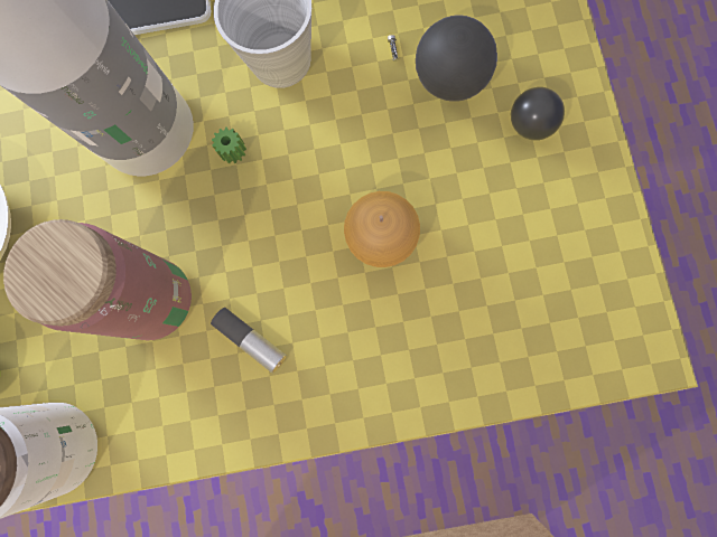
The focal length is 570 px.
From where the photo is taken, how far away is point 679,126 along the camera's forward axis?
1.411 metres

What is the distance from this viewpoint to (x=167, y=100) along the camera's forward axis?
1.486 feet

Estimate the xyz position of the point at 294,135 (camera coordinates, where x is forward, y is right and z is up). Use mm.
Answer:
(505, -57, 117)

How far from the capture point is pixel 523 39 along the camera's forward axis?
50.9cm

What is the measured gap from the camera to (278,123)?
508 millimetres

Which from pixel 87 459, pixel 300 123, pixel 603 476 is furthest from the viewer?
pixel 603 476

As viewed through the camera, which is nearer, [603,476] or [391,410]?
[391,410]

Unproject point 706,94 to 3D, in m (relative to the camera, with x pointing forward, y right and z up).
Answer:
(1.421, 0.860, 0.431)

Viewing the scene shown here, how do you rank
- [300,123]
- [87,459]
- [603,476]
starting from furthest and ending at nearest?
[603,476]
[300,123]
[87,459]

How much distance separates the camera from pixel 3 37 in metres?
0.301

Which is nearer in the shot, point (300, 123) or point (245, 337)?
point (245, 337)

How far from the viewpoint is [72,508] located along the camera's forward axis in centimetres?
133.8

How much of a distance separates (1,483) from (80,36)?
10.86 inches

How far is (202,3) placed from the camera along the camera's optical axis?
1.718 ft

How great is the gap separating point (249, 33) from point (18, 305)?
0.296m

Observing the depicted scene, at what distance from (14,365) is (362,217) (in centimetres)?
32.1

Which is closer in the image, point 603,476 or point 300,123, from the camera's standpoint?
point 300,123

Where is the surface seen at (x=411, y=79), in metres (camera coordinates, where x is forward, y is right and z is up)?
(0.508, 0.047, 0.167)

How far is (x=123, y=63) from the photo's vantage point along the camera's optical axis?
382 mm

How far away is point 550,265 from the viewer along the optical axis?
0.473 m

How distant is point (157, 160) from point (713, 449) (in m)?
1.341

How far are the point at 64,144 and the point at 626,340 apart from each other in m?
0.511

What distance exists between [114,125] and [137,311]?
0.137m
